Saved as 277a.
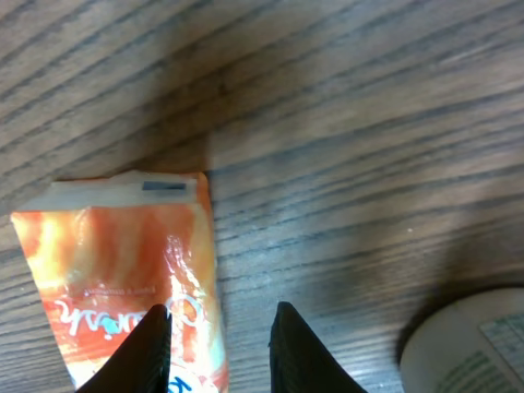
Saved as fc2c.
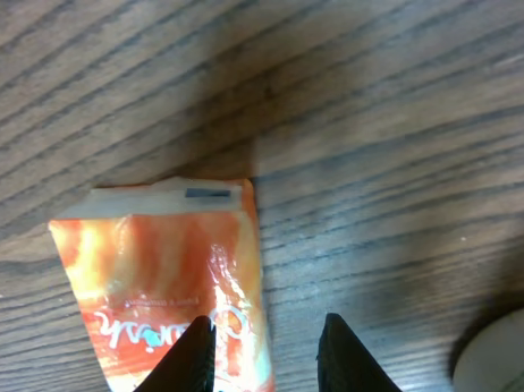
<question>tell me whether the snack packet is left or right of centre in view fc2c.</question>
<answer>Left</answer>
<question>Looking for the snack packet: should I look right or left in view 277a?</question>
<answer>Left</answer>
